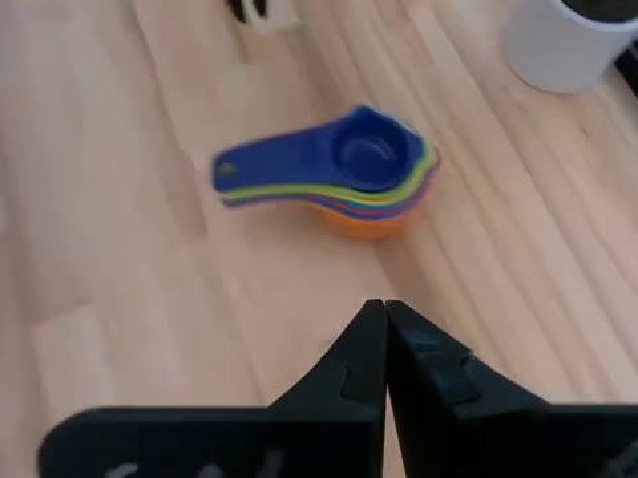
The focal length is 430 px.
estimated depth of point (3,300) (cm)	31
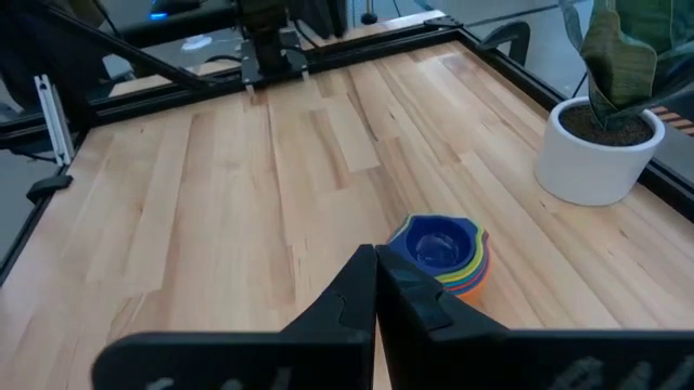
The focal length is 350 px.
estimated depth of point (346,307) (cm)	7
